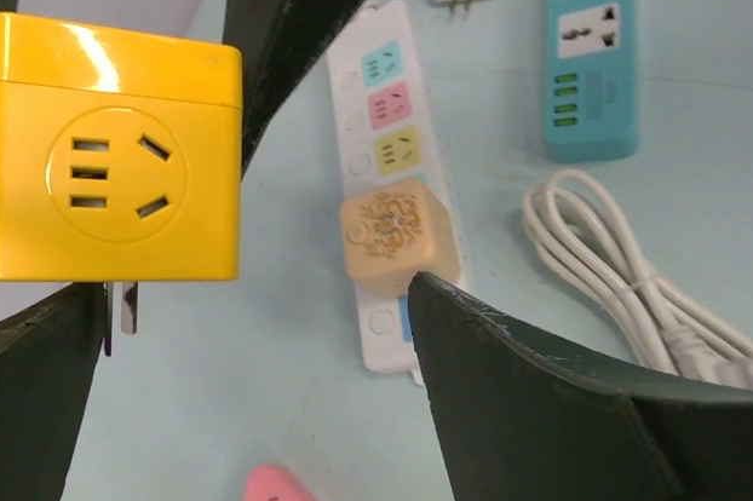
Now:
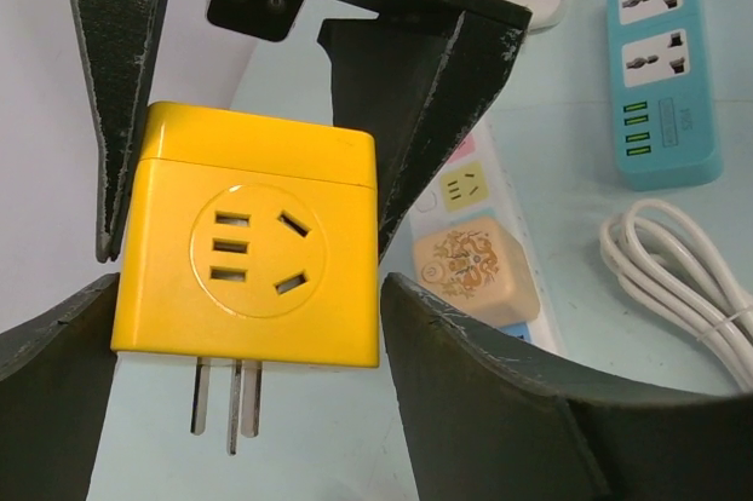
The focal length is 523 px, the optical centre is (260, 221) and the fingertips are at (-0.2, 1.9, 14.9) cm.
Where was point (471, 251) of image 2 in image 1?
[396, 212]
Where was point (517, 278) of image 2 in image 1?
[439, 242]
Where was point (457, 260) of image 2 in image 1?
[381, 222]
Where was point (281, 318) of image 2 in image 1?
[143, 242]
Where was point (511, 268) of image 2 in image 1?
[434, 231]
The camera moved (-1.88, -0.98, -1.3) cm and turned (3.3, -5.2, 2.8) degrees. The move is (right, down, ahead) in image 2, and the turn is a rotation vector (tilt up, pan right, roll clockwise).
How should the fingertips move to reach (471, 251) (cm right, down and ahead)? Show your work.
Match in image 1: (396, 212)
Lens distortion: small
With the camera's turn undone = (396, 212) rotated by (-3.3, 5.2, -2.8) degrees = (448, 234)
Shift in x = 448 − 471 = -23 px
Pixels from centre = 448 − 260 = 188 px
Depth = (focal length × move right − pixels from centre × move ahead) / shift = (523 × (-1.88) − 188 × (-1.3)) / (-23) = (-983.24 − (-244.4)) / (-23) = -738.84 / (-23) = 32.1 cm
Right of the camera = (x − centre x) × depth / focal length = (471 − 260) × 32.1 / 523 = 13.0 cm
Down from the camera = (y − centre y) × depth / focal length = (251 − 221) × 32.1 / 523 = 1.8 cm
From the fingertips = (right, down, depth) − fingertips = (13.0, 1.8, 32.1) − (-0.2, 1.9, 14.9) = (13.2, -0.1, 17.2) cm
Would closing now pinch that exact spot? no
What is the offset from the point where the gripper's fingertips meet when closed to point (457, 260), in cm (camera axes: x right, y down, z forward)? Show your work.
Match in image 1: (381, 222)
Lens distortion: small
With the camera's turn undone = (381, 222) rotated by (-3.3, 5.2, -2.8) degrees = (433, 245)
Shift in x = 433 − 457 = -24 px
Pixels from centre = 433 − 260 = 173 px
Depth = (focal length × move right − pixels from centre × move ahead) / shift = (523 × (-1.88) − 173 × (-1.3)) / (-24) = (-983.24 − (-224.9)) / (-24) = -758.34 / (-24) = 31.6 cm
Right of the camera = (x − centre x) × depth / focal length = (457 − 260) × 31.6 / 523 = 11.9 cm
Down from the camera = (y − centre y) × depth / focal length = (260 − 221) × 31.6 / 523 = 2.4 cm
From the fingertips = (right, down, depth) − fingertips = (11.9, 2.4, 31.6) − (-0.2, 1.9, 14.9) = (12.1, 0.5, 16.7) cm
Would closing now pinch that exact spot? no
